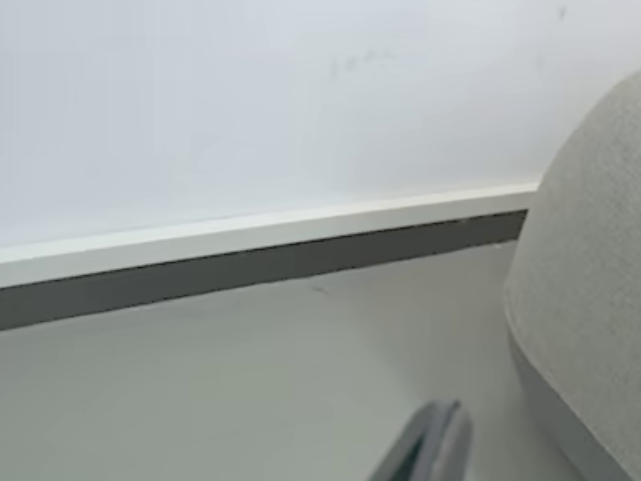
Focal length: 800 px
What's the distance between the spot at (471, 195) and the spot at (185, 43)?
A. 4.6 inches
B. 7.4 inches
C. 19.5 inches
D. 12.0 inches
D
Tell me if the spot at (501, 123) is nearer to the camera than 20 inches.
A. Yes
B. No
B
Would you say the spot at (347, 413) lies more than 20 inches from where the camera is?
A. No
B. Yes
B
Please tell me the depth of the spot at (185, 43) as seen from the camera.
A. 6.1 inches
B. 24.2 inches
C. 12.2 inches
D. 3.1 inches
B
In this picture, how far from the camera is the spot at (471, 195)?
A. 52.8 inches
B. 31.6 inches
B
